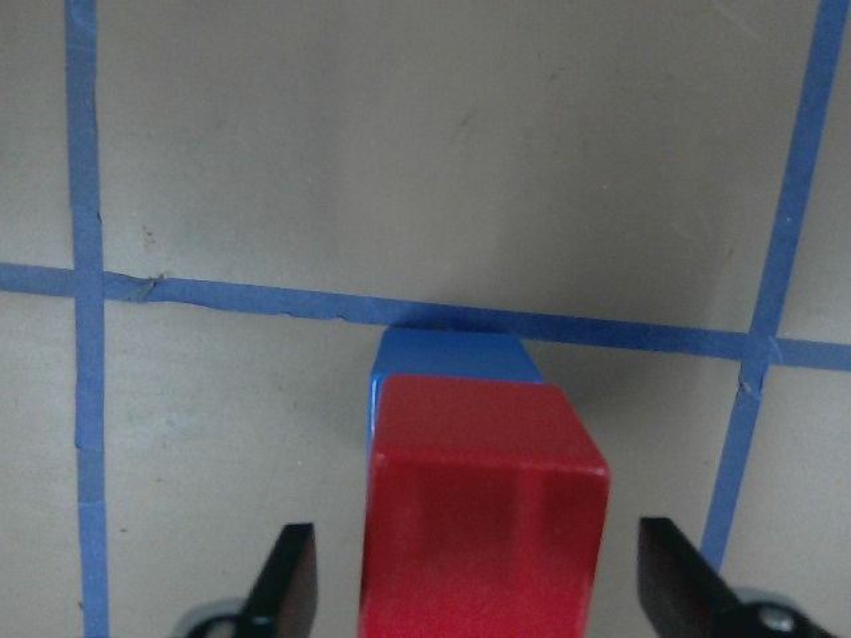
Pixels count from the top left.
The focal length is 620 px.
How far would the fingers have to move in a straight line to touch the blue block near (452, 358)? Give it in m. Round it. Approx. 0.05 m.
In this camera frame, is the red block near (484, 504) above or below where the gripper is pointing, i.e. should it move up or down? Up.
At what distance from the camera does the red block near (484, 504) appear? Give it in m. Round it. Approx. 0.12 m.
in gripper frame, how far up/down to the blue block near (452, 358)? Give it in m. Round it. 0.04 m up.
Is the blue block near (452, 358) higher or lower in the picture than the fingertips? Higher.
